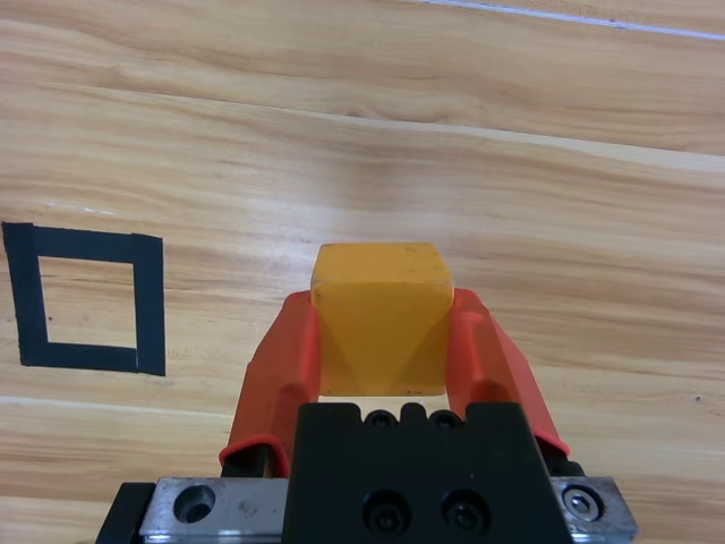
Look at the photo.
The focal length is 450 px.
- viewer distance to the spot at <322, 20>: 25.2 cm
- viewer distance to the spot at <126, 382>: 32.0 cm
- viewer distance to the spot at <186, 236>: 28.8 cm
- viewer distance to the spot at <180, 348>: 31.2 cm
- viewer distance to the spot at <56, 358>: 31.3 cm
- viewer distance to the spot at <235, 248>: 29.2 cm
